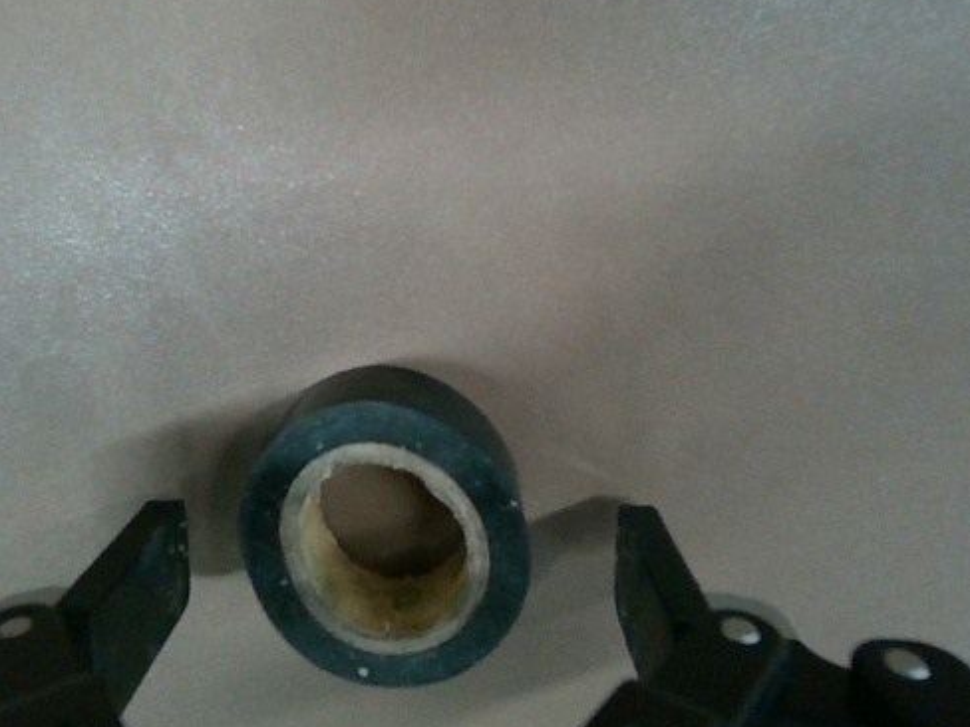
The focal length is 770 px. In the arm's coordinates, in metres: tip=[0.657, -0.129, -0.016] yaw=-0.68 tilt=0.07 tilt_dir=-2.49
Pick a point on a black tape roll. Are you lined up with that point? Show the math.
Black tape roll: pixel (386, 549)
Spot straight below the gripper: (401, 557)
Offset right in the image ~ -0.001 m
Offset up in the image ~ 0.009 m
Image right, in the arm's axes = (cos(yaw), sin(yaw)) = (cos(-0.68), sin(-0.68)) = (0.778, -0.629)
Image up, in the arm's axes = (-sin(yaw), cos(yaw)) = (0.629, 0.778)
Move = offset right * image right + offset up * image up = -0.001 * (0.778, -0.629) + 0.009 * (0.629, 0.778) = (0.005, 0.008) m
Target = tip + move = (0.657, -0.129) + (0.005, 0.008) = (0.662, -0.121) m
Length of the move = sqrt(0.005**2 + 0.008**2) = 0.009 m
Lined up (within 0.02 m)? 0.009 < 0.02, so yes
